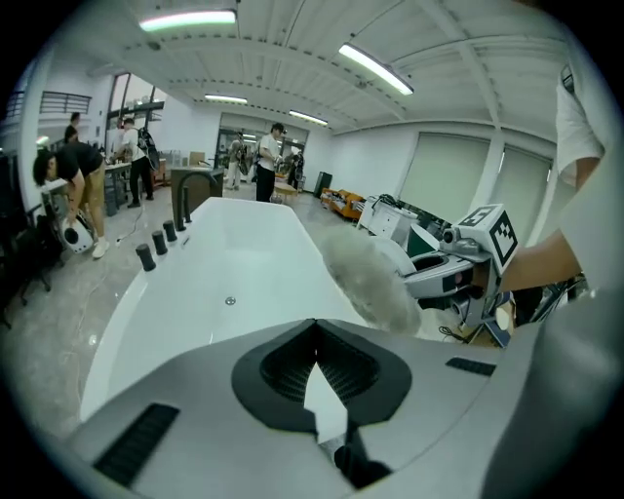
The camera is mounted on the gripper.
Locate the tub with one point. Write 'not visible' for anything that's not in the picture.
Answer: column 243, row 262
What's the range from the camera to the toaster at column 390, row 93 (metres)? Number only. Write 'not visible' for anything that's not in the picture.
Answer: not visible
